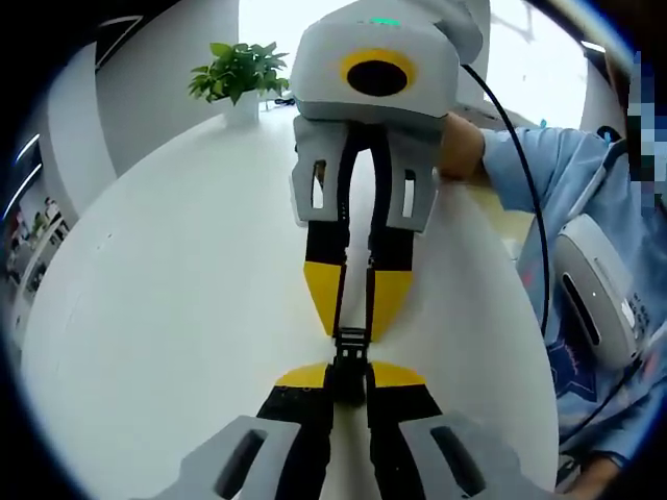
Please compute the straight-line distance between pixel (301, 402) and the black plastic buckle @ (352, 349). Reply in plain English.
The distance from pixel (301, 402) to the black plastic buckle @ (352, 349) is 56 millimeters.
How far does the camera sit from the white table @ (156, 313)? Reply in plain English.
The camera's distance to the white table @ (156, 313) comes out to 144 millimeters.
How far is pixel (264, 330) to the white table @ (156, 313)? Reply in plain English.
distance from pixel (264, 330) to the white table @ (156, 313) is roughly 115 millimeters
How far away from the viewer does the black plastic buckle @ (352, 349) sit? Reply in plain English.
The black plastic buckle @ (352, 349) lies at roughly 124 millimeters from the camera.
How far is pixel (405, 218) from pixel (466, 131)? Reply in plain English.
The Euclidean distance from pixel (405, 218) to pixel (466, 131) measures 235 millimeters.
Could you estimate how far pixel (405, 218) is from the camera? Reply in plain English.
The range from the camera to pixel (405, 218) is 109 millimeters.
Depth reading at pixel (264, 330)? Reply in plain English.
The camera is separated from pixel (264, 330) by 143 millimeters.
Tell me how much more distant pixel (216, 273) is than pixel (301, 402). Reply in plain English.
The offset in depth of pixel (216, 273) relative to pixel (301, 402) is 104 millimeters.
